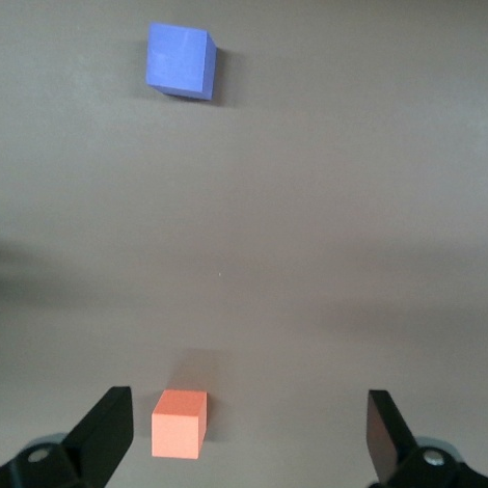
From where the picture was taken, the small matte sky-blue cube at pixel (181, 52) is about 40.7 cm away.
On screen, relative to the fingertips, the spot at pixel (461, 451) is lower.
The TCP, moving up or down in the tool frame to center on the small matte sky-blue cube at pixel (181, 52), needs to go 23.2 cm up.
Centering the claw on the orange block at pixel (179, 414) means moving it 11.8 cm to the left and 19.5 cm down.
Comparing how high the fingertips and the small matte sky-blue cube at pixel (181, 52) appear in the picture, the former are lower.
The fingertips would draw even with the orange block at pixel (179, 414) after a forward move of 34.0 cm.
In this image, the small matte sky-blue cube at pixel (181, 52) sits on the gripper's left.
